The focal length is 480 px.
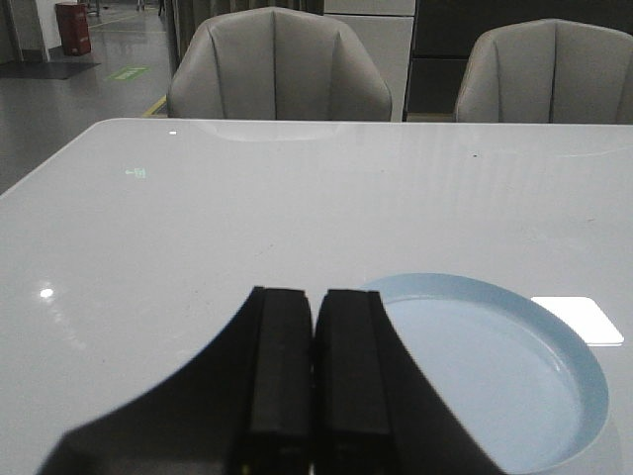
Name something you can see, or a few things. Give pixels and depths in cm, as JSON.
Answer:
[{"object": "pale blue plate", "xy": [584, 386], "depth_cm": 33.0}]

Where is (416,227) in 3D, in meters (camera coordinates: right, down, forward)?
(0.109, 0.013, 0.531)

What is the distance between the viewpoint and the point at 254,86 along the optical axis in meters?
1.131

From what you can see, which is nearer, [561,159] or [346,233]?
[346,233]

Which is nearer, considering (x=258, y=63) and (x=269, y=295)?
(x=269, y=295)

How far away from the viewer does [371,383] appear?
8.1 cm

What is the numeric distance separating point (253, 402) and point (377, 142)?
0.741 meters

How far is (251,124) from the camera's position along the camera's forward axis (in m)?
0.871

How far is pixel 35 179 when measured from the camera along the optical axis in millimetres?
626

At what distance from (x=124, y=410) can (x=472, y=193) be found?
23.32 inches

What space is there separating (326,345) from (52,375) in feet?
1.016

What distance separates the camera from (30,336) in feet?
1.192

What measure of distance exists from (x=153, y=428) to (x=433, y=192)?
579 mm

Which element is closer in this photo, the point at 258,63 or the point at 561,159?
the point at 561,159

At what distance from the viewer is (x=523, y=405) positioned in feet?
1.036

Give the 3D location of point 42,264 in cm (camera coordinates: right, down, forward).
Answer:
(-25.4, 4.5, 45.1)

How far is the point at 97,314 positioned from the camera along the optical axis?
0.388 metres

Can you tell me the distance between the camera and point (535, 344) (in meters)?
0.368
